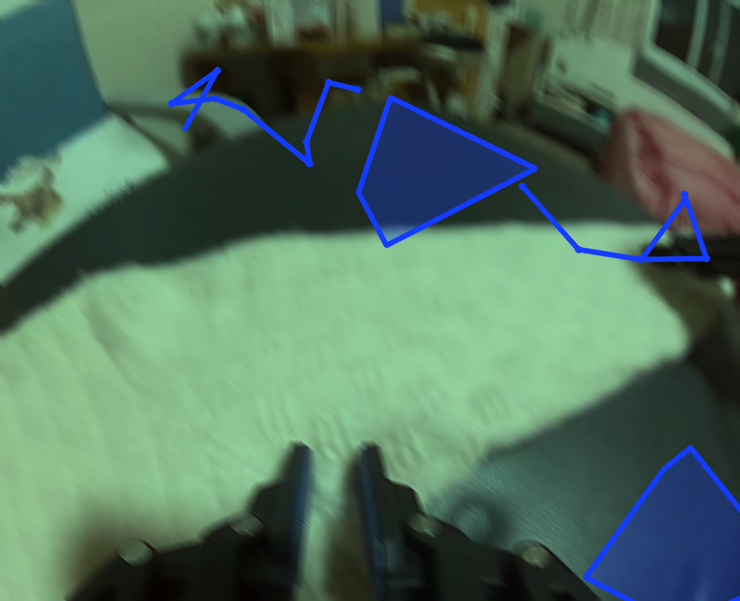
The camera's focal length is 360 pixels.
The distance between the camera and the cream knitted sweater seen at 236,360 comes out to 12.9 centimetres.
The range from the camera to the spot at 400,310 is 15.3 centimetres.
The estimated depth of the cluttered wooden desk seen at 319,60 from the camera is 71.5 centimetres.
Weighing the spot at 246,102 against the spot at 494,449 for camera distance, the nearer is the spot at 494,449.
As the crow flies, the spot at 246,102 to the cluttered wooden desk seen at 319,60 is 43.5 centimetres.
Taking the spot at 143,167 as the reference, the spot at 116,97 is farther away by 7.8 centimetres.
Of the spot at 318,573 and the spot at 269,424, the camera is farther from the spot at 269,424.
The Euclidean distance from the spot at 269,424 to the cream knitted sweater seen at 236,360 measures 3.0 centimetres.
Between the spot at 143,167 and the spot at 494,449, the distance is 61.5 centimetres.
